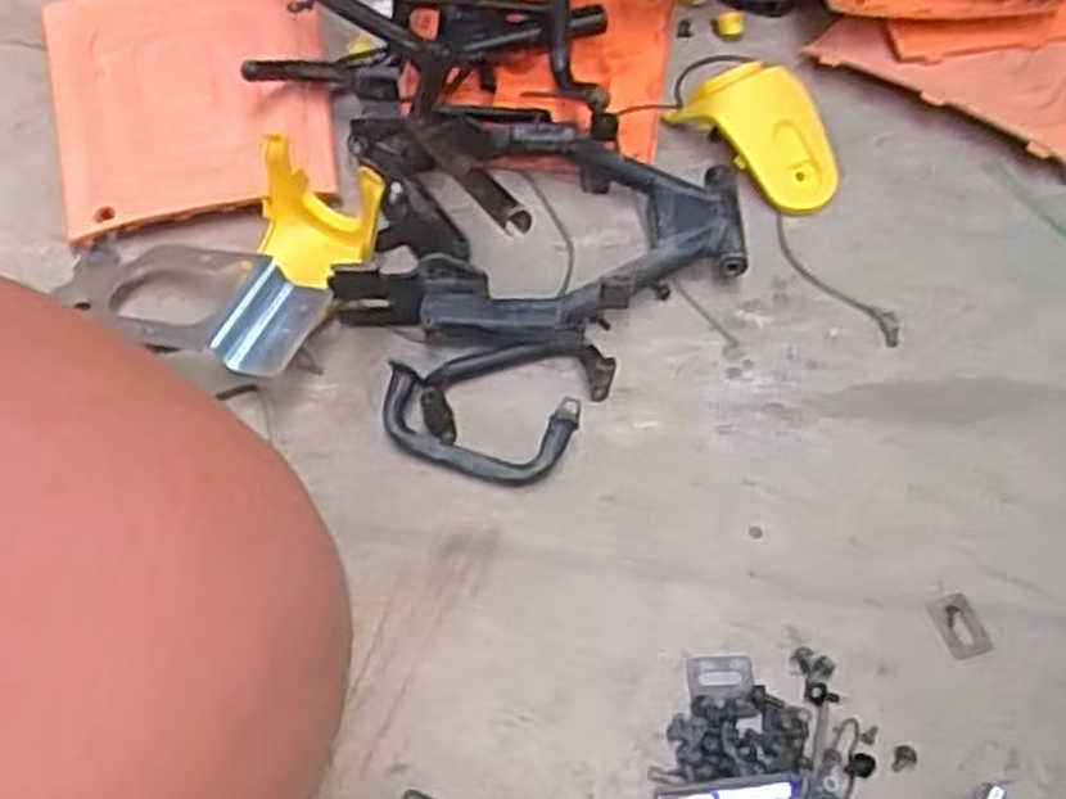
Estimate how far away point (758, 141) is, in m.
0.900
